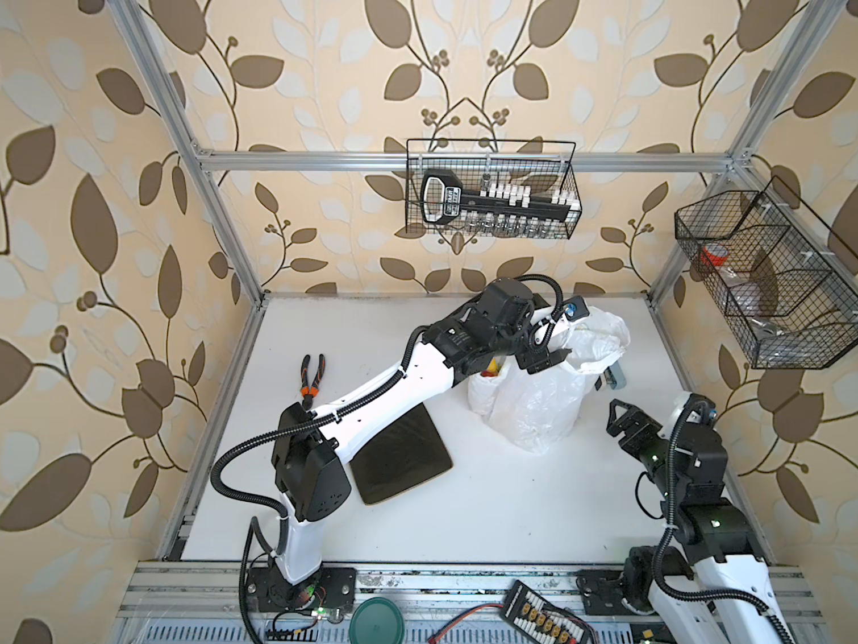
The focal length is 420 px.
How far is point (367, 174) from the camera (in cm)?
98.4
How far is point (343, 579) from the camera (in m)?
0.760
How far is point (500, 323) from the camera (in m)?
0.585
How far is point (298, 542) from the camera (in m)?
0.566
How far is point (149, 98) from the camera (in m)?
0.822
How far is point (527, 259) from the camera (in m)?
1.171
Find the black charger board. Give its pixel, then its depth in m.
(561, 636), 0.696 m
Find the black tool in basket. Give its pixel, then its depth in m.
(444, 201), 0.867 m
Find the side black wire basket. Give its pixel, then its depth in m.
(792, 298), 0.748 m
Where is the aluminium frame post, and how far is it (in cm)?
(145, 45), 76.8 cm
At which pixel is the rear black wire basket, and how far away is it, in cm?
(531, 198), 83.0 cm
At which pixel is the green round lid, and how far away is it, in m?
(377, 624), 0.631 m
